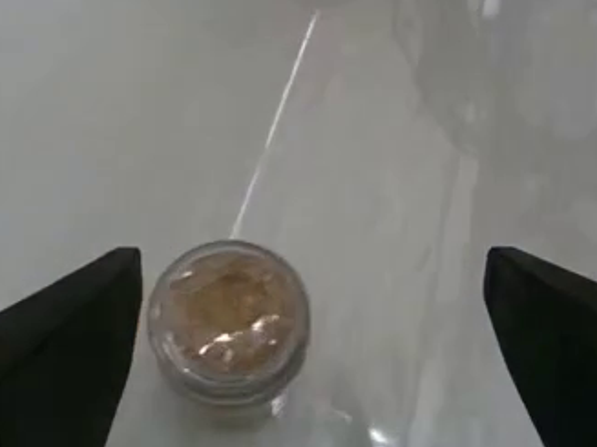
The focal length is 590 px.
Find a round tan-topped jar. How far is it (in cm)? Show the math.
Position in the image: (227, 325)
Opposite edges: (153, 288), (302, 362)
Span in pixels = √((302 − 153)² + (362 − 288)²) = 166 px
Real span ≈ 4.1 cm
Distance = focal length × real span ÷ span in pixels = 590 × 4.1 ÷ 166 = 14.6 cm
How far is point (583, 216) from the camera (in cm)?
21.3
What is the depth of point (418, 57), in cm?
24.9
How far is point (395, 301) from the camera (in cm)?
19.6
